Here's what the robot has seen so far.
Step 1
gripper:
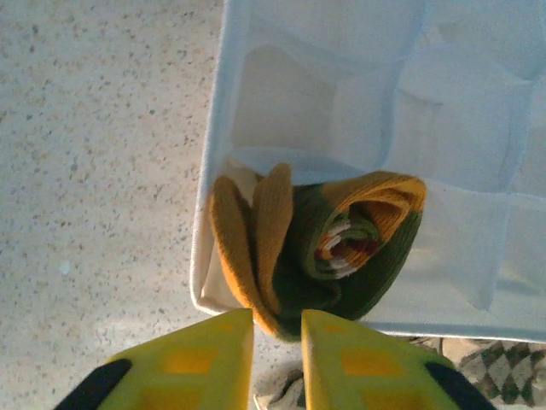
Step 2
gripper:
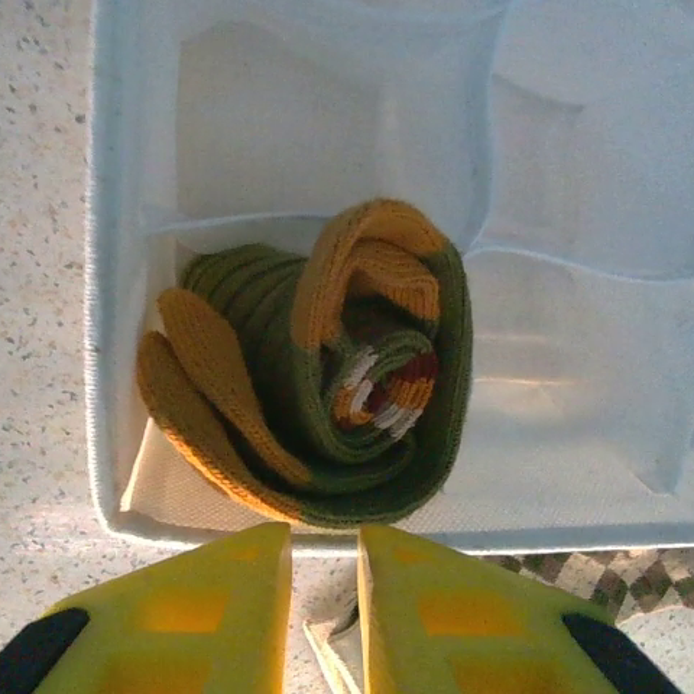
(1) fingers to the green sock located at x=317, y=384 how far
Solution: ~48 mm.
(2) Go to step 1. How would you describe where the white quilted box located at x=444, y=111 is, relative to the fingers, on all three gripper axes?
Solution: 122 mm to the right, 23 mm up, 183 mm forward.
